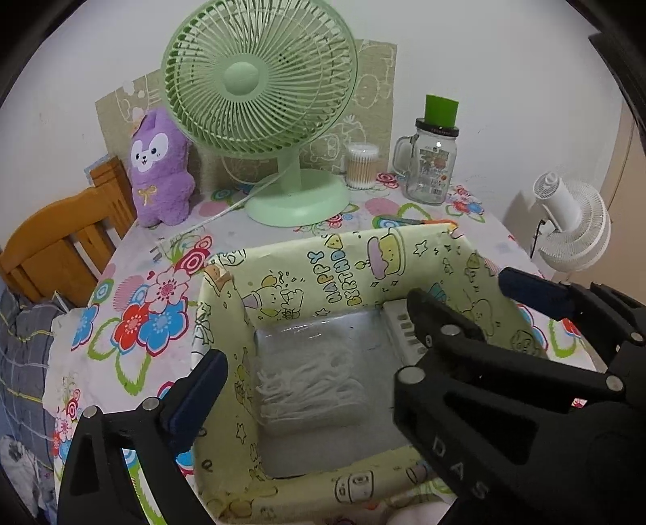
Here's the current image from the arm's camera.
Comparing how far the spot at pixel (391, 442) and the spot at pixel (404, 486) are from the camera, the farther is the spot at pixel (391, 442).
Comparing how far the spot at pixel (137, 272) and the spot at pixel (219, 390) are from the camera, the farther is the spot at pixel (137, 272).
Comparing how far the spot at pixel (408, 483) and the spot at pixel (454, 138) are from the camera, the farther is the spot at pixel (454, 138).
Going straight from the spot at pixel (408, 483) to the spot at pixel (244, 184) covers 503 mm.
